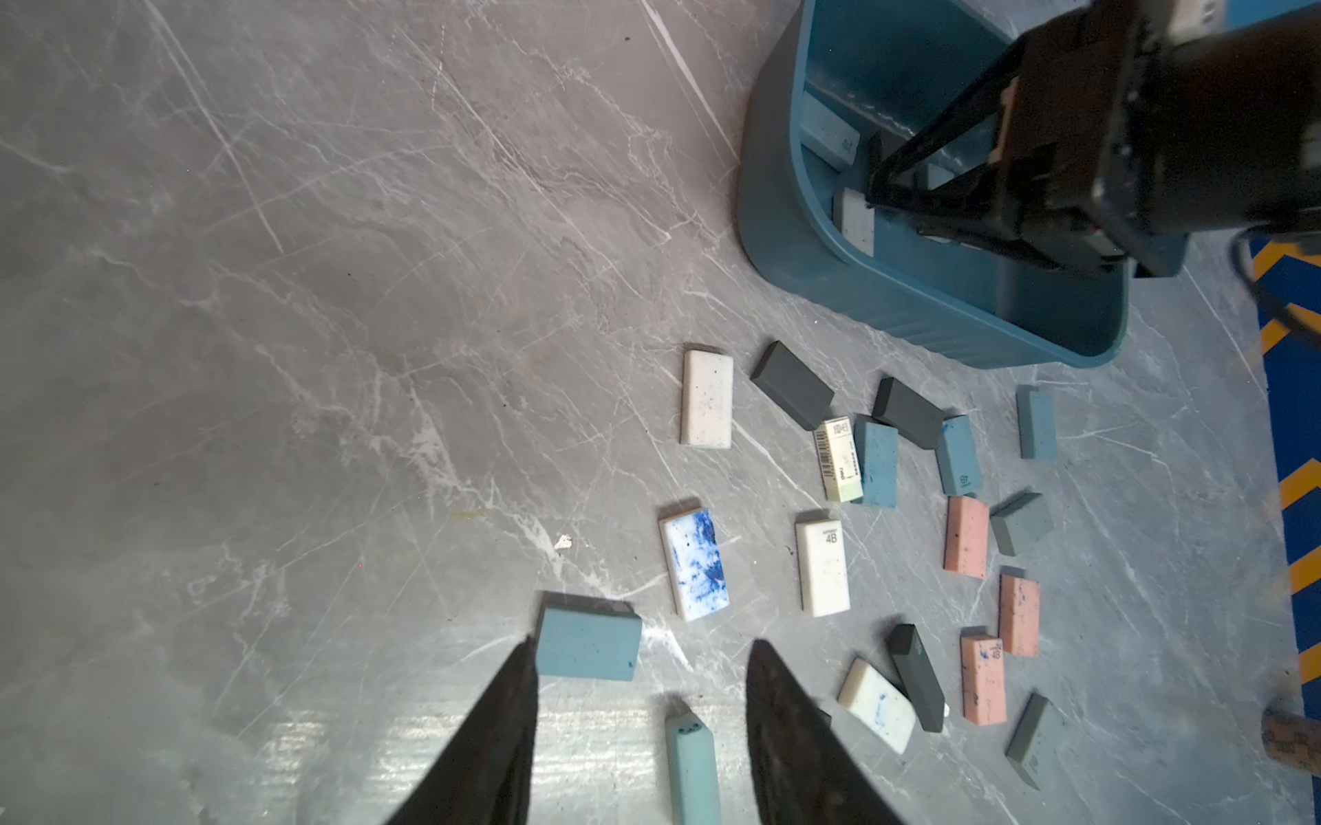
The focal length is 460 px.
<question>Distance, the light blue eraser at (587, 646) to the box at (858, 286) (mm)? Reply in plain English.</question>
<answer>The straight-line distance between the light blue eraser at (587, 646) and the box at (858, 286) is 197 millimeters.</answer>
<question>What is the longest dimension of the light blue eraser at (587, 646) (mm)? Reply in plain English.</question>
<answer>The overall length of the light blue eraser at (587, 646) works out to 44 millimeters.</answer>
